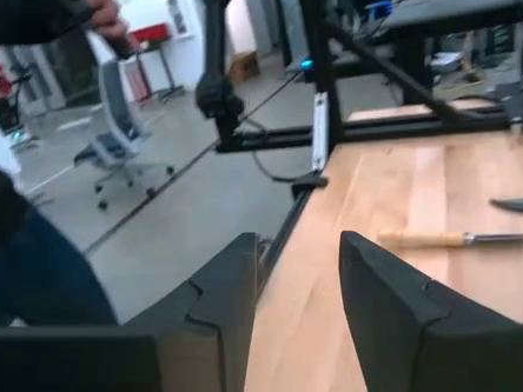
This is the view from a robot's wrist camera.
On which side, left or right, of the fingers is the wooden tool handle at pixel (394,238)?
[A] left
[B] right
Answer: B
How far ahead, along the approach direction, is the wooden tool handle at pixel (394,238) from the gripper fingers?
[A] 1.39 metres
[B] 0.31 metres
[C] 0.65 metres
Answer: B
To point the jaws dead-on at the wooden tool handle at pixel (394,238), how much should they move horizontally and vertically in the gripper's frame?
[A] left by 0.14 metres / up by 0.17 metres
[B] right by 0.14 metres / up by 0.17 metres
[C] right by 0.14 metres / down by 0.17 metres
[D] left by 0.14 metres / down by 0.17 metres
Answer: C
